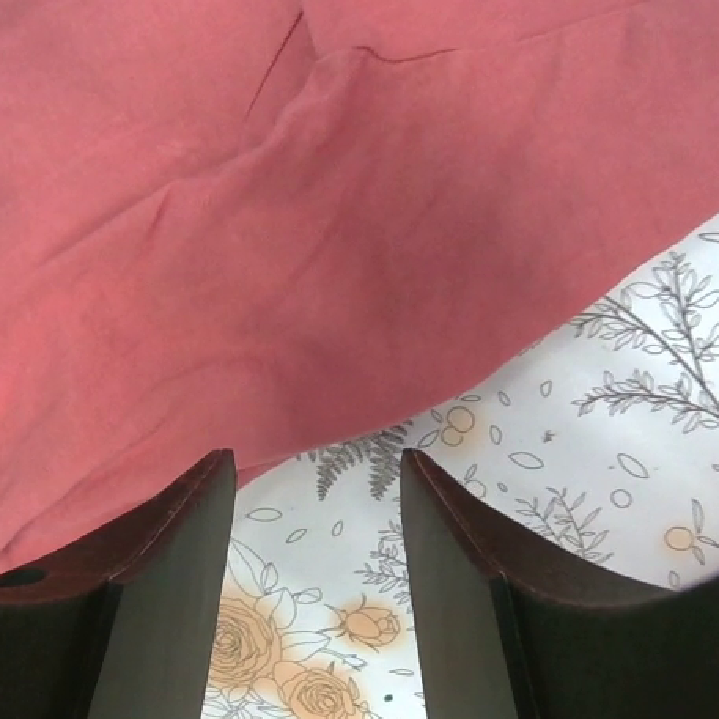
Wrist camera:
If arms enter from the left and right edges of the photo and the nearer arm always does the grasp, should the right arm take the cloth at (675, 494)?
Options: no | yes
yes

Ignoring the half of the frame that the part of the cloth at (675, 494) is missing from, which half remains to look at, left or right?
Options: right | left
right

